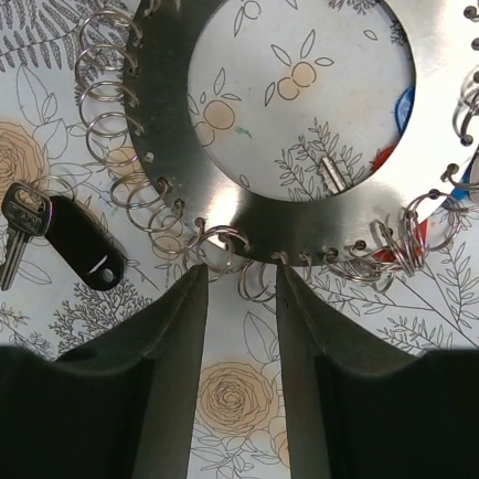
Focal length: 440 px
Operator: Someone named the side of the silver key located at 27,209 that the blue-tagged key located at 404,106 is on and got it wrong. Which side did they name, right or left?
Robot: Left.
Operator: If the arm must grab whichever item is horizontally nearer the right edge of the image, which does it take, the silver key located at 27,209 or the blue-tagged key located at 404,106?
Robot: The blue-tagged key.
